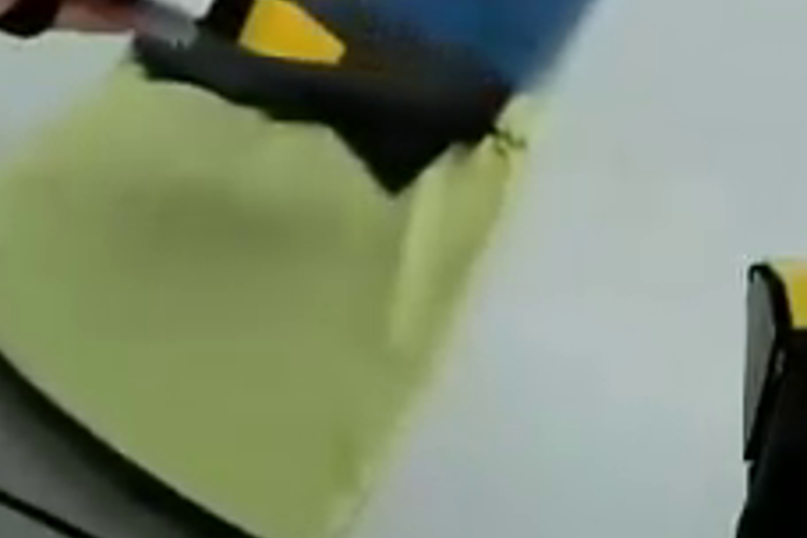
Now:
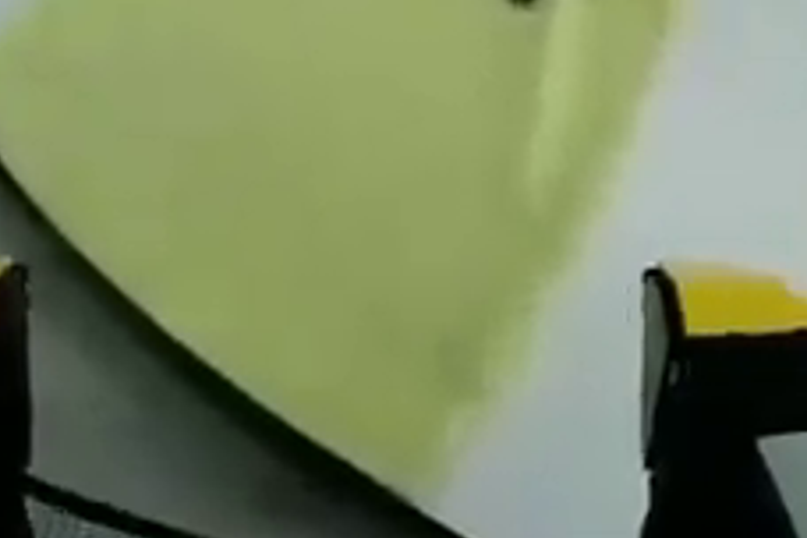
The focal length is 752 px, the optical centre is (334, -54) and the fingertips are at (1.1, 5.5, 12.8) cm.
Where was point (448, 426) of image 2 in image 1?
[334, 511]
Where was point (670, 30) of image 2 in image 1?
[507, 211]
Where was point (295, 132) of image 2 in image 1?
[212, 299]
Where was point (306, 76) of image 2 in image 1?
[220, 255]
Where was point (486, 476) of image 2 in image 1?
out of view
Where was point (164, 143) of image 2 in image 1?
[104, 307]
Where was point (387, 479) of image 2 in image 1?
out of view
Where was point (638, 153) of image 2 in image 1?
[483, 312]
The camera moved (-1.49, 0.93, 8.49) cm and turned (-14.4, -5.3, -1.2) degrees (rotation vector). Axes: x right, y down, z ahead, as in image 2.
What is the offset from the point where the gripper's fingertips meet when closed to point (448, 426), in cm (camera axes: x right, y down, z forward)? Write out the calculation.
In image 1: (334, 511)
Lens distortion: too large to triangulate
Depth by eye ≈ 20.0 cm
Right of the camera ≈ 3.6 cm
Down from the camera ≈ 15.2 cm
From the fingertips = (right, down, depth) − fingertips = (3.6, 15.2, 20.0) − (1.1, 5.5, 12.8) = (2.5, 9.7, 7.2) cm
If I closed now, would that point be between the fingertips? no
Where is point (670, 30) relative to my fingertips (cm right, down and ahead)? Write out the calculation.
In image 1: (507, 211)
Lens distortion: too large to triangulate
Depth by eye ≈ 27.2 cm
Right of the camera ≈ 13.2 cm
Down from the camera ≈ 3.3 cm
From the fingertips = (right, down, depth) − fingertips = (13.2, 3.3, 27.2) − (1.1, 5.5, 12.8) = (12.1, -2.2, 14.4) cm
If I closed now, would that point be between the fingertips? no
